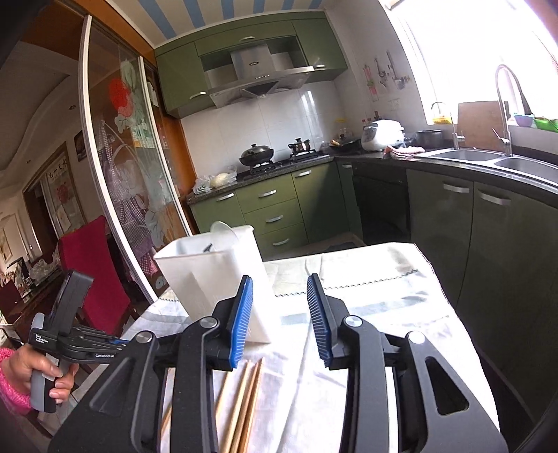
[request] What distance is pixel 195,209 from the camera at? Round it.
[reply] 169 cm
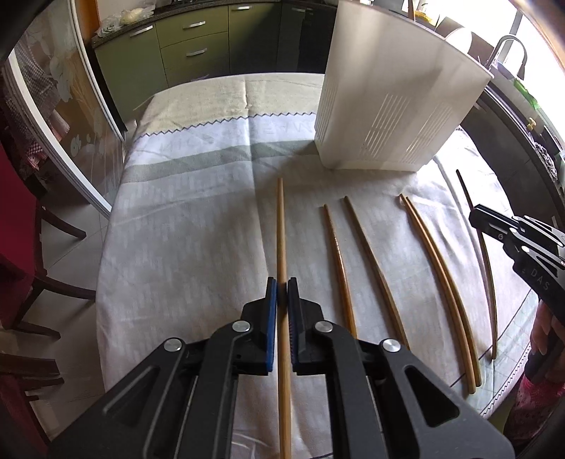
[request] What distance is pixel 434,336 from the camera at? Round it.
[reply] 14 cm
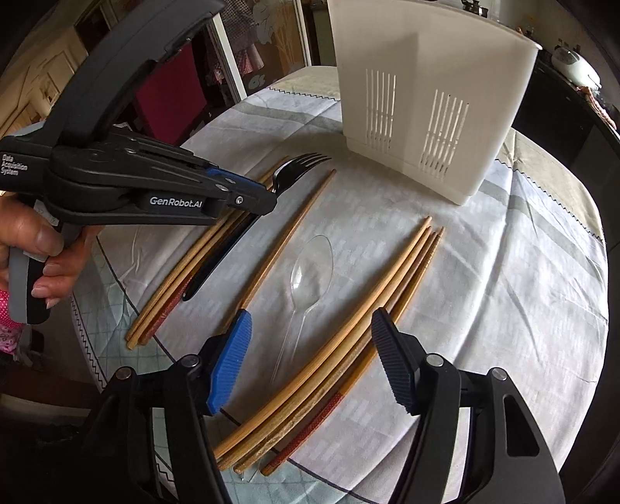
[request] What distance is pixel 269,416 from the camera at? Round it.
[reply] 12 cm
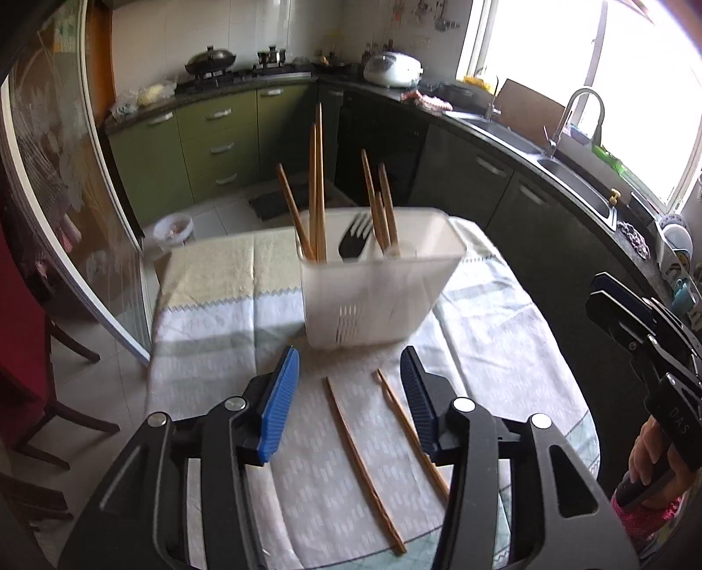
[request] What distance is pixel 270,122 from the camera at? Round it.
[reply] 137 cm
